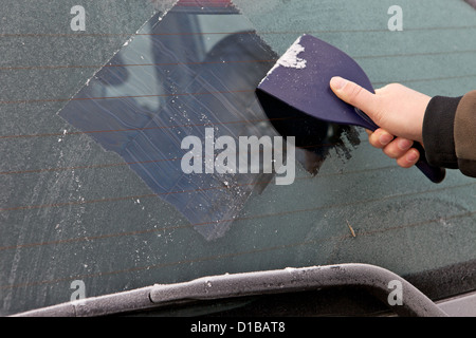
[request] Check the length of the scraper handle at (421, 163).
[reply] 0.13 m
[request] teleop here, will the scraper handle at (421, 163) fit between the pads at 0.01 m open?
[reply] no
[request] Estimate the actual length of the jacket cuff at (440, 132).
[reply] 0.08 m
